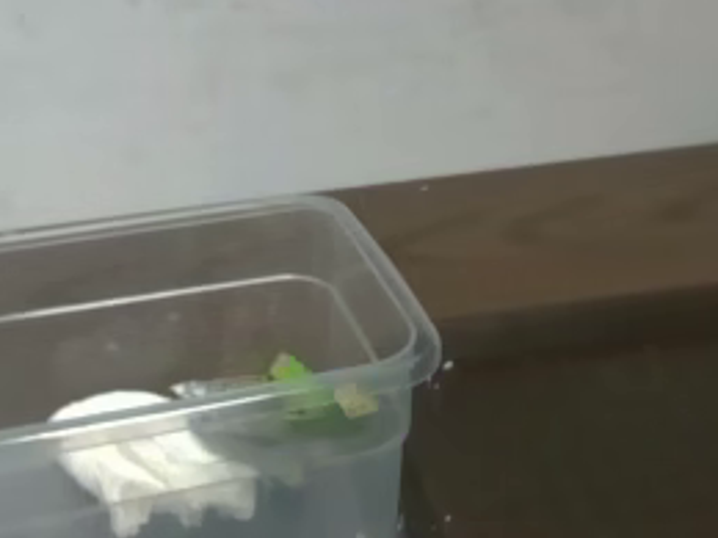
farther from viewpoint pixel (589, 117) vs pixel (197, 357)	Pixel (589, 117).
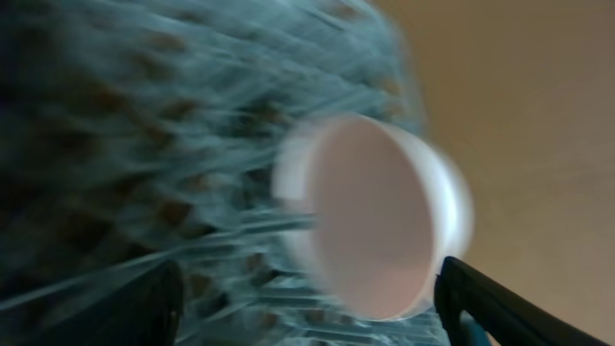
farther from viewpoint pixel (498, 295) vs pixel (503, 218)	Pixel (503, 218).
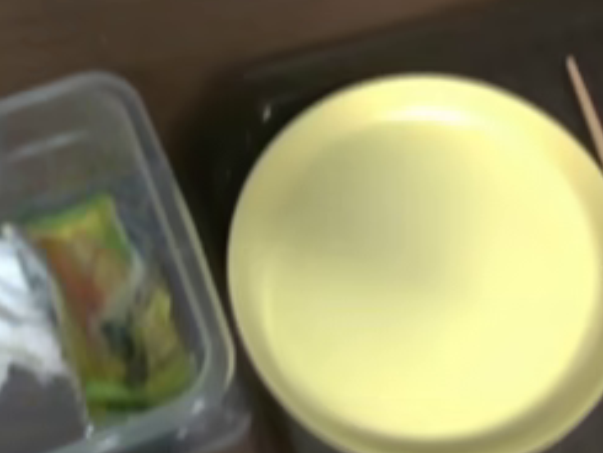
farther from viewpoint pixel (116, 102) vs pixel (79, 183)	Pixel (79, 183).
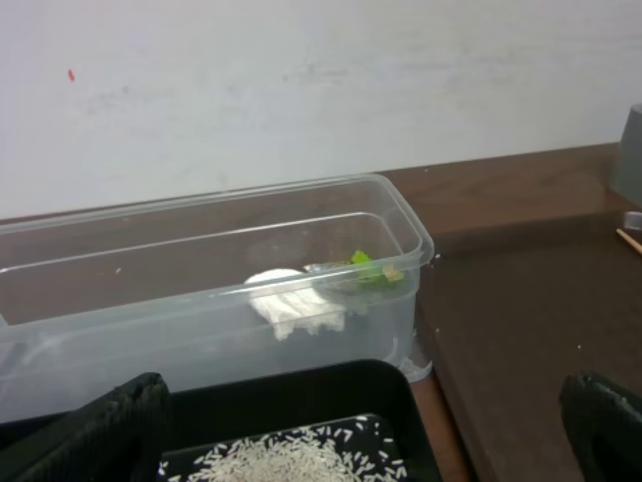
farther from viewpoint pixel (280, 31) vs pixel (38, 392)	Pixel (280, 31).
